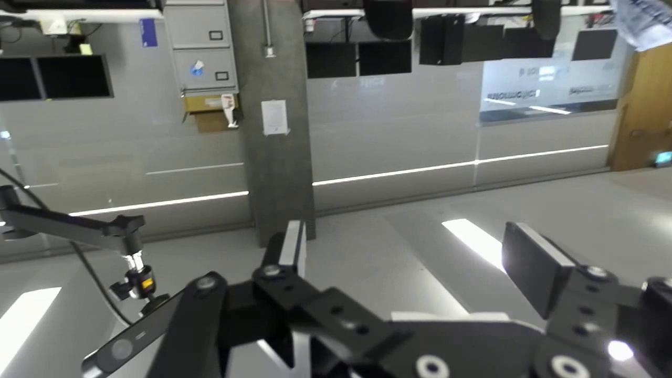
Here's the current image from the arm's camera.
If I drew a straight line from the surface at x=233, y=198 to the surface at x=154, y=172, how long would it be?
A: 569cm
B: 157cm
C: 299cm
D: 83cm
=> D
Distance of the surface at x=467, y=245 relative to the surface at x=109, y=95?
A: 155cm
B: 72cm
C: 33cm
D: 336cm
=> D
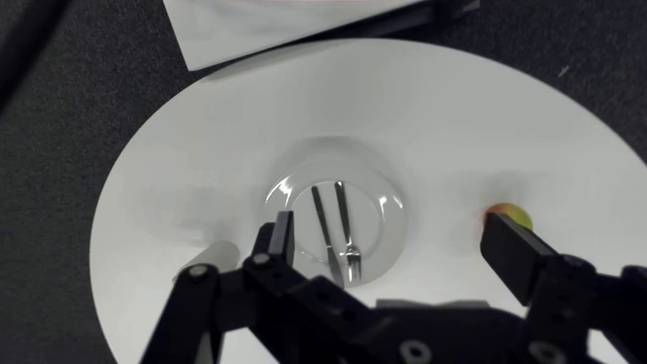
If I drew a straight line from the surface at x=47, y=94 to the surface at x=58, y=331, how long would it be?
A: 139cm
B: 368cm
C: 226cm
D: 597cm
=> A
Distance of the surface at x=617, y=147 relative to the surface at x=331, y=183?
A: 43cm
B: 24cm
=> A
